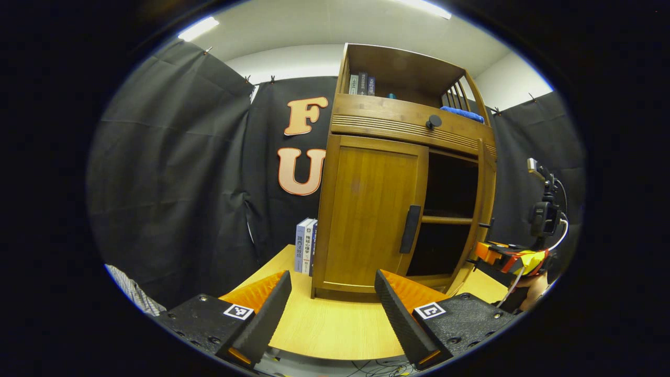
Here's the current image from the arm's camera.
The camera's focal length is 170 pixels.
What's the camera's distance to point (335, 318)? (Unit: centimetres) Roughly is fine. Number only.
39
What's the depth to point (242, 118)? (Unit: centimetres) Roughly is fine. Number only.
95
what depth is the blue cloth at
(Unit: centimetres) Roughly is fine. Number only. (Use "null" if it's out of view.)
40
